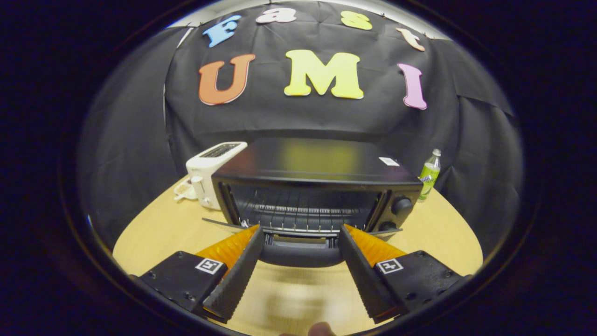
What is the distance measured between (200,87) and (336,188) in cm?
82.4

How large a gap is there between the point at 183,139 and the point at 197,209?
50.7cm

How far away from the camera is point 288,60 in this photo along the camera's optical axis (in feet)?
1.664

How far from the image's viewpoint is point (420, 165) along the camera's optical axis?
67.5 centimetres

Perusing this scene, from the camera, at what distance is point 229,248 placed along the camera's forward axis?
0.296 feet

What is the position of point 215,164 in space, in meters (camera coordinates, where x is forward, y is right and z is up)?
(0.305, -0.201, 0.017)

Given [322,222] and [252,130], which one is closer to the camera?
[322,222]

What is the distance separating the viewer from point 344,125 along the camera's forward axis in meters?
0.602

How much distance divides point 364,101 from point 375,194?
1.833 ft

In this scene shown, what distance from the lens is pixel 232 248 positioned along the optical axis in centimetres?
9.3

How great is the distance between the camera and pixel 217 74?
19.51 inches

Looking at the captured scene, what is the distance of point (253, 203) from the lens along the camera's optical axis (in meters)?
0.332

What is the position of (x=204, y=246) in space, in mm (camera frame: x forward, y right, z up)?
(238, -221, -197)

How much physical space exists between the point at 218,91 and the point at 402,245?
93.5cm

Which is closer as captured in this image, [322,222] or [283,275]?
[283,275]

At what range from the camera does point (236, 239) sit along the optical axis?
109 mm

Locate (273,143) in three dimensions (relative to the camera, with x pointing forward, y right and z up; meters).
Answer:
(0.336, -0.068, 0.072)

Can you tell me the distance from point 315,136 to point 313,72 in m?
0.350

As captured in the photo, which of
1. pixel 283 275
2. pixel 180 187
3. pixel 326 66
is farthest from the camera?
pixel 326 66

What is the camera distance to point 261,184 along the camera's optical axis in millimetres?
187

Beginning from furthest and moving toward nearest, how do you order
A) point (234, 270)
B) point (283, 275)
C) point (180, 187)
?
point (180, 187) > point (283, 275) > point (234, 270)

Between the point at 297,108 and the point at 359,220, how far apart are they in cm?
53.4

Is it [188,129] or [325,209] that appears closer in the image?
[325,209]
